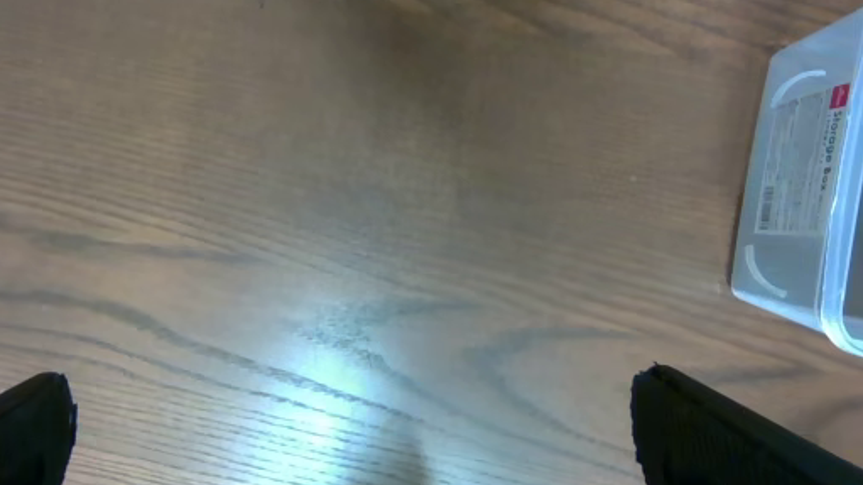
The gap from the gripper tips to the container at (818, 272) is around 26.2 centimetres.
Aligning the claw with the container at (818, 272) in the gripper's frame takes 21.0 centimetres to the right and 6.9 centimetres down.
